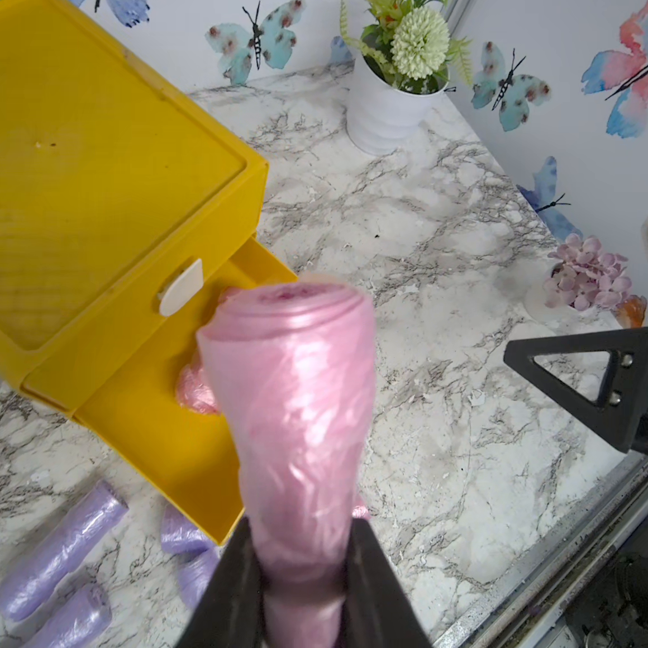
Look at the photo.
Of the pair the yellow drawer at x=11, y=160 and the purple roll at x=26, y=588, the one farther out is the purple roll.
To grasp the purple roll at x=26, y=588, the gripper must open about 3.5cm.
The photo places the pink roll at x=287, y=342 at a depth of 6.5cm.
